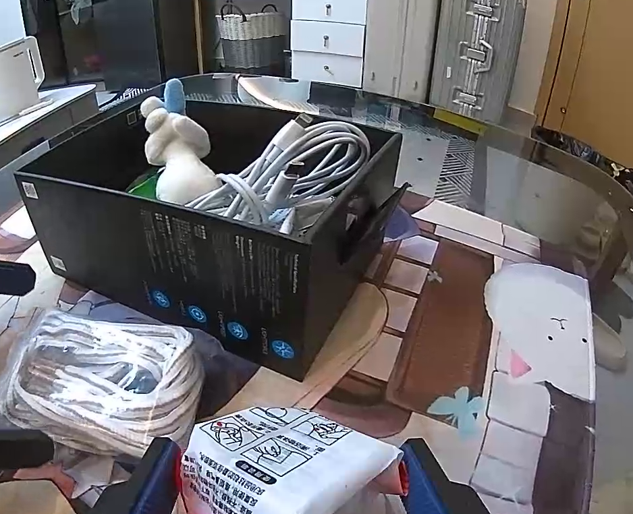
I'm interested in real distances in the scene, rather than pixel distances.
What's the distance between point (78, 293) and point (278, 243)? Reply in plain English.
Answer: Approximately 14.7 centimeters.
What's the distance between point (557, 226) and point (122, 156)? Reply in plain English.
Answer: Approximately 34.5 centimeters.
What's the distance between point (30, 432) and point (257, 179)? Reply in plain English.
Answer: Approximately 14.5 centimeters.
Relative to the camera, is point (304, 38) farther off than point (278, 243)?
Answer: Yes
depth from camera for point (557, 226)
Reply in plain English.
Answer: I'd estimate 31.9 centimeters.
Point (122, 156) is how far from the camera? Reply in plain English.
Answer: Maybe 25.6 centimeters.
